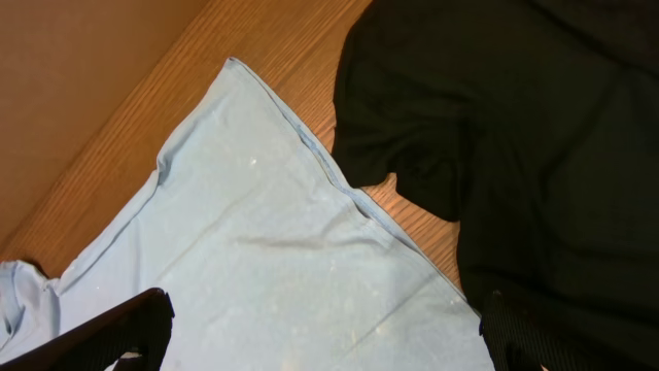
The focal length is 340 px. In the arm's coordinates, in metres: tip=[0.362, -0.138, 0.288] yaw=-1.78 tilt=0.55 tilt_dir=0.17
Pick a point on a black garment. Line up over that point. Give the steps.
Black garment: at (497, 92)
Spot straight below the gripper: (384, 234)
Offset right in the image ~ 0.122 m
Offset up in the image ~ 0.154 m
Image right, in the arm's axes = (cos(yaw), sin(yaw)) = (cos(-1.78), sin(-1.78)) = (-0.208, -0.978)
Image up, in the arm's axes = (-sin(yaw), cos(yaw)) = (0.978, -0.208)
Move = offset right * image right + offset up * image up = 0.122 * (-0.208, -0.978) + 0.154 * (0.978, -0.208) = (0.125, -0.151) m
Target = tip + move = (0.362, -0.138) + (0.125, -0.151) = (0.487, -0.289) m
Length of the move = sqrt(0.125**2 + (-0.151)**2) = 0.196 m
Lined up to begin with (within 0.02 m)? 0.196 >= 0.02, so no
